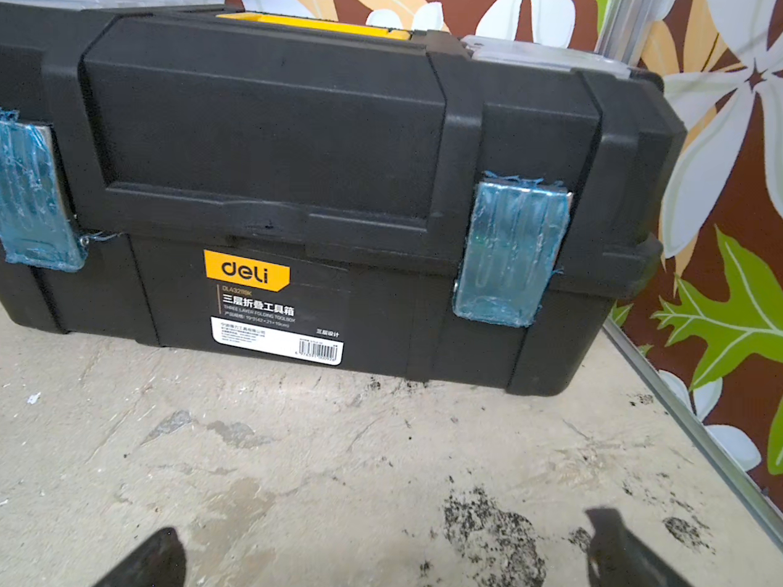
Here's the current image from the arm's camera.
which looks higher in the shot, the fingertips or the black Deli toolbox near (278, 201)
The black Deli toolbox near (278, 201)

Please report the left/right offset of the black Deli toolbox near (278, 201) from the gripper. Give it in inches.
Left by 2 inches

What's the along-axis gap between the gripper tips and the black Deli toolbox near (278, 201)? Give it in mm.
156 millimeters

